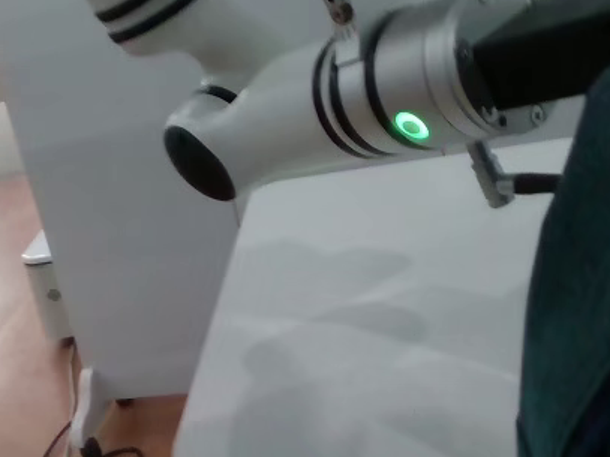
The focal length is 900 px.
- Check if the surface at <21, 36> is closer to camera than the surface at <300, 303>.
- no
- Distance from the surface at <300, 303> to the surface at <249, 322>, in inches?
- 1.3 in
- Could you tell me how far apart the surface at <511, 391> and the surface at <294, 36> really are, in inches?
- 45.7 in
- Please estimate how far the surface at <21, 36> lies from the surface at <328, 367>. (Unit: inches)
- 50.7 in
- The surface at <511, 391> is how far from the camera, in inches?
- 16.1 in
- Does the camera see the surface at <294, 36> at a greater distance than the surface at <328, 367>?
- yes
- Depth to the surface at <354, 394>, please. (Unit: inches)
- 16.9 in
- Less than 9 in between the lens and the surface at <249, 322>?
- no
